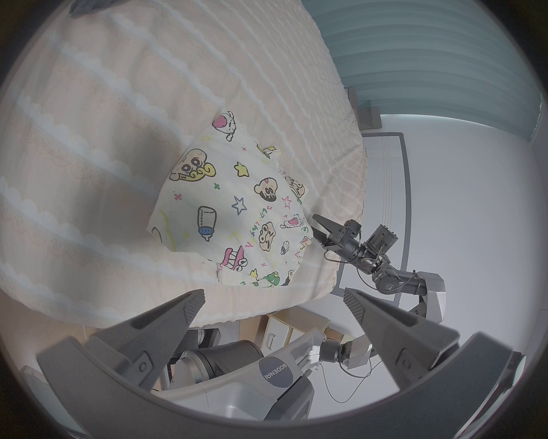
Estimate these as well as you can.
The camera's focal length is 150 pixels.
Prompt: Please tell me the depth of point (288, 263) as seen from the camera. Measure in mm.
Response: ~300 mm

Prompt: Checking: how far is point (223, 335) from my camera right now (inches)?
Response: ~18.2 in

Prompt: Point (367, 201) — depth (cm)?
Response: ~102.8 cm

